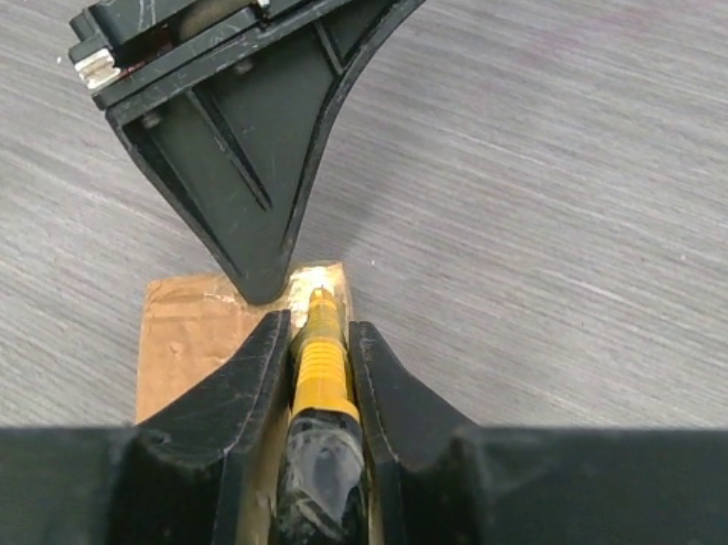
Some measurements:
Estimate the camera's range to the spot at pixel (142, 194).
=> 11.8 inches.
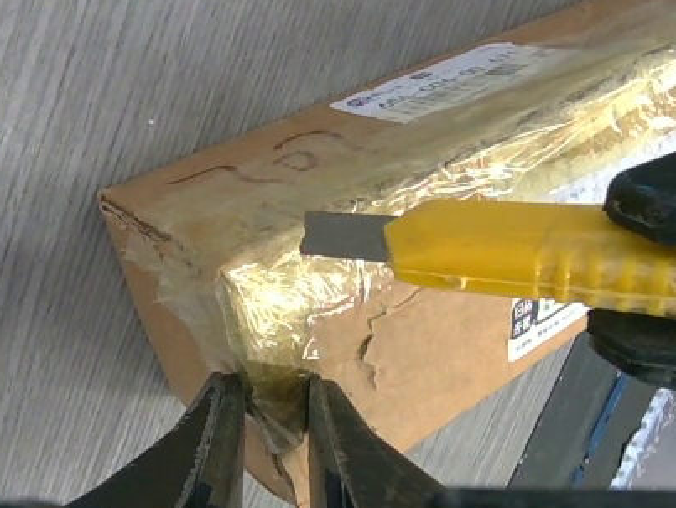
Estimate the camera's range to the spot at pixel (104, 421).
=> 7.6 inches.
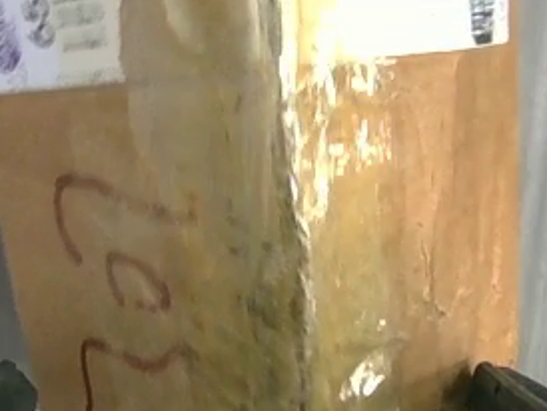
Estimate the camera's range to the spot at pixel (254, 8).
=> 4.2 inches.
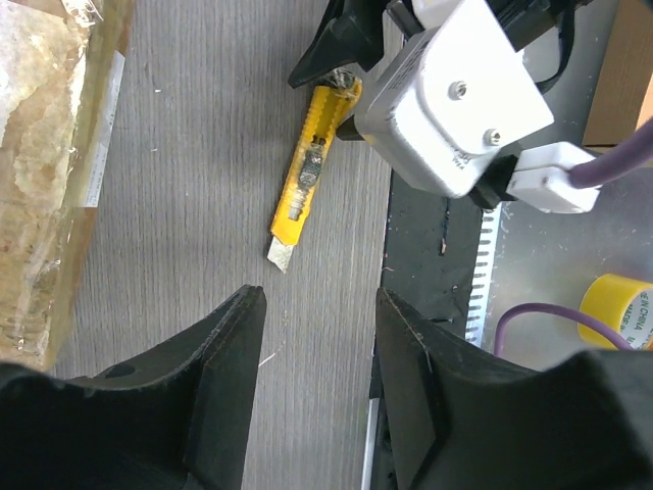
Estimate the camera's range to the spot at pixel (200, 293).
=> 10.8 inches.
